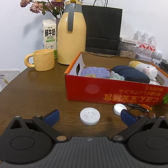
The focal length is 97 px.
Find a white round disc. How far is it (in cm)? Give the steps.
Position in the image: (90, 116)
Edge pixels: (79, 116), (100, 116)
Size in pixels = 100 - 79 = 21 px
Real size: about 4.1 cm
Depth = focal length * real size / size in pixels = 97 * 4.1 / 21 = 18.9 cm
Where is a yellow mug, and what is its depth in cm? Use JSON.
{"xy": [44, 61], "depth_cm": 34.9}
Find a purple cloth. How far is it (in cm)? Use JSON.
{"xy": [96, 72], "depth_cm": 32.3}
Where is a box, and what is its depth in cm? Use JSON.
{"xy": [103, 93], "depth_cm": 21.0}
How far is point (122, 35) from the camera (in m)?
0.582
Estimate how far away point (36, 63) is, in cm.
34.7
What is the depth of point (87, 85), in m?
0.200
